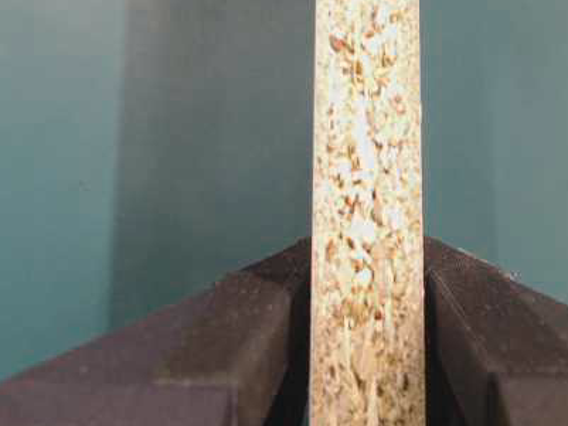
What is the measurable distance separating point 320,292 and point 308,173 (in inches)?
2.33

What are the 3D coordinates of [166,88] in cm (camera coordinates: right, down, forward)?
(-2.4, -2.5, 18.4)

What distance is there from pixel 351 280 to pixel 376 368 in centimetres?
1.2

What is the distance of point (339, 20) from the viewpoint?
0.429 ft

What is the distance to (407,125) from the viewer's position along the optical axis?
12.6cm

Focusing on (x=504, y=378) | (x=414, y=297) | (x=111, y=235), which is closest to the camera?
(x=504, y=378)

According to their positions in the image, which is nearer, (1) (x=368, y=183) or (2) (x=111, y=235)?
(1) (x=368, y=183)

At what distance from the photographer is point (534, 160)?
0.573 ft

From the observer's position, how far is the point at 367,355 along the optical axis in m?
0.12

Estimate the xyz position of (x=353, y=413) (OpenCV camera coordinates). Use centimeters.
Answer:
(0.9, 2.6, 11.7)

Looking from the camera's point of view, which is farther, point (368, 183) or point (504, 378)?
point (368, 183)

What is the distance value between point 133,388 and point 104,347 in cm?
1.6

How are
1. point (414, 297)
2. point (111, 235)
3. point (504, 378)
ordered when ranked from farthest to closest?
point (111, 235) > point (414, 297) > point (504, 378)

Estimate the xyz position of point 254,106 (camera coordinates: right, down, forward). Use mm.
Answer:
(-6, -21, 181)

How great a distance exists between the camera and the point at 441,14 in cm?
18.3

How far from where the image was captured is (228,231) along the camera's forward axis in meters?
0.18

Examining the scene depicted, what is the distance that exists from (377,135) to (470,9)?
0.07 metres

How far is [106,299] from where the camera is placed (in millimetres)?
125

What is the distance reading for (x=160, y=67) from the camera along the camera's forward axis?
185 millimetres

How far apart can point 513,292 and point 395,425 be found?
23 mm

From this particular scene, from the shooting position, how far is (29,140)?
0.600ft

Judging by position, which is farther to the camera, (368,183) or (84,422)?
(368,183)

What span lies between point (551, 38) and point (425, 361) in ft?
0.28
